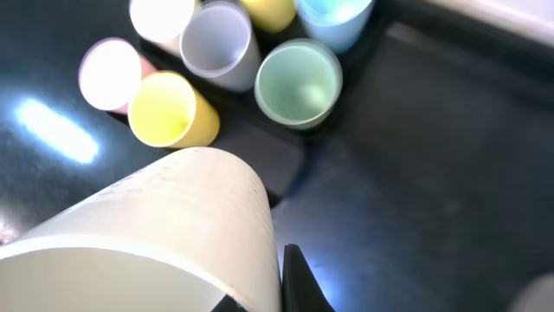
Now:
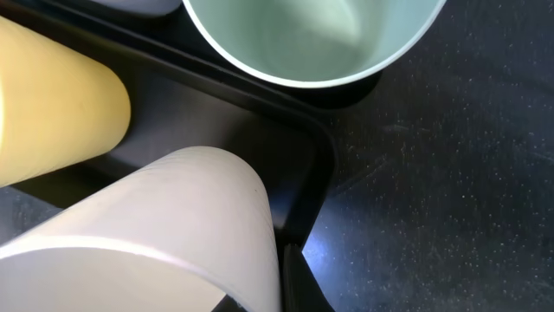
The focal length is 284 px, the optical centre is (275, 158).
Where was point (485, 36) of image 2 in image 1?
[386, 119]
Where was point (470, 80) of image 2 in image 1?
[379, 137]
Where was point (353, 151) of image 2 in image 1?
[320, 163]
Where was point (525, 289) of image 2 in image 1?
[402, 251]
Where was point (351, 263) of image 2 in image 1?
[312, 222]
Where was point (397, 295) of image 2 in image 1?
[334, 244]
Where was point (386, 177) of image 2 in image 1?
[334, 178]
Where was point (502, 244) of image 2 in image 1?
[391, 223]
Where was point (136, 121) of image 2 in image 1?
[220, 135]
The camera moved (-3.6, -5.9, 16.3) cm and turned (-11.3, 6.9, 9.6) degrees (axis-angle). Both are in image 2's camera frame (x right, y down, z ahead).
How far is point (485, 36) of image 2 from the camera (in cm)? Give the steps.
Match in image 1: (386, 119)
Lens distortion: small
Corrected for the turn = (386, 119) rotated by (11.3, -6.9, -9.6) degrees = (340, 47)
Shift in x = 340 - 485 = -145 px
Pixels from centre = 340 - 275 = 65 px
Depth = (focal length · move right - pixels from centre · move ahead) / shift = (284 · (-3.6) - 65 · 16.3) / (-145) = (-1022.4 - 1059.5) / (-145) = -2081.9 / (-145) = 14.4 cm
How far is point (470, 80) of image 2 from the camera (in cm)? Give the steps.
Match in image 1: (379, 137)
Lens distortion: small
Corrected for the turn = (379, 137) rotated by (11.3, -6.9, -9.6) degrees = (335, 66)
Shift in x = 335 - 470 = -135 px
Pixels from centre = 335 - 275 = 60 px
Depth = (focal length · move right - pixels from centre · move ahead) / shift = (284 · (-3.6) - 60 · 16.3) / (-135) = (-1022.4 - 978) / (-135) = -2000.4 / (-135) = 14.8 cm
